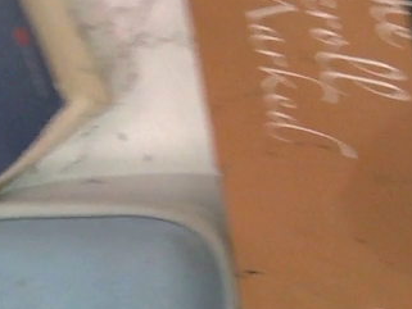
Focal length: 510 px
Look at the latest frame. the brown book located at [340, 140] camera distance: 147 mm
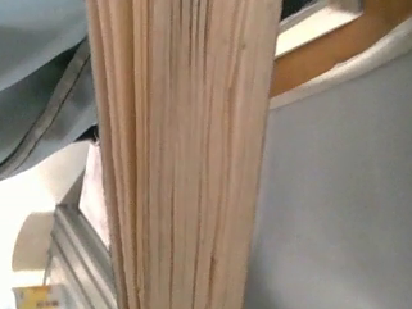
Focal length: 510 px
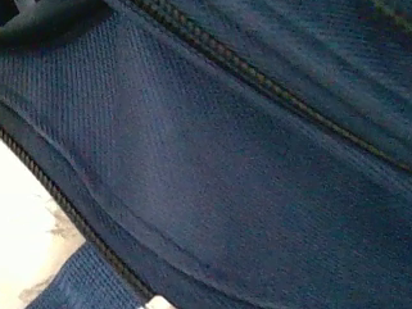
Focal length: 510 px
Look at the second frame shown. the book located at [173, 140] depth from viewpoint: 48 mm
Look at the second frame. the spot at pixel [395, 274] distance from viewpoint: 235 mm
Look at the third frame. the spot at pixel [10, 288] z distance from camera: 148 mm
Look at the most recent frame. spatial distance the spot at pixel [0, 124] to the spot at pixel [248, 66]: 57 mm
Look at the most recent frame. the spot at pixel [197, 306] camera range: 94 mm
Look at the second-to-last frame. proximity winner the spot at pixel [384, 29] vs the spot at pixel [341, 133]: The spot at pixel [384, 29]
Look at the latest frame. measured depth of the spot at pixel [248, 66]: 98 mm
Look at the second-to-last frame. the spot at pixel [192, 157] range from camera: 48 mm
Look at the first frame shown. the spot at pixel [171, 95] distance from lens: 195 mm
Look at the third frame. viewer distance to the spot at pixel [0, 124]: 112 mm
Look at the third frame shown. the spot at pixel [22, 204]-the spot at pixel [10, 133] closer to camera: The spot at pixel [10, 133]
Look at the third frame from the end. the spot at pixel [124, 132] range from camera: 204 mm
